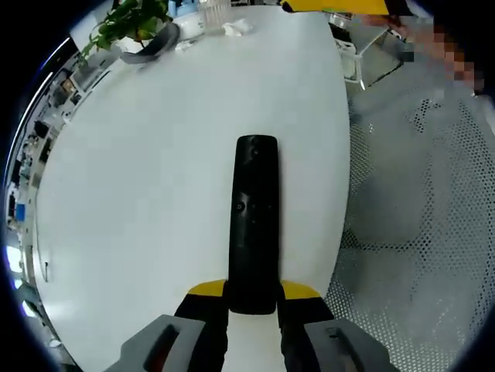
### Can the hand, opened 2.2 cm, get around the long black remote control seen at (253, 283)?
nope

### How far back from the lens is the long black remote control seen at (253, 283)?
~10.3 cm

